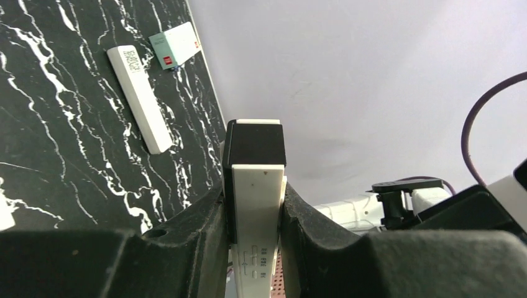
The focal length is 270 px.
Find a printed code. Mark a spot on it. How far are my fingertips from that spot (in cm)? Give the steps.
Where the fingertips would meet: pixel (254, 183), depth ≈ 14.9 cm
Printed code: pixel (132, 59), depth ≈ 35.6 cm
Forward = object depth - fingertip depth = 35.6 - 14.9 = 20.7 cm
Right of the fingertips ≈ -16.6 cm
Down from the fingertips ≈ -14.1 cm
Distance = sqrt(forward^2 + right^2 + down^2) = sqrt(20.7^2 + (-16.6)^2 + (-14.1)^2) = 30.0 cm
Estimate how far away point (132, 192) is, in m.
0.345
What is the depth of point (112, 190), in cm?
31.4
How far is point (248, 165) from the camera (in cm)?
9.3
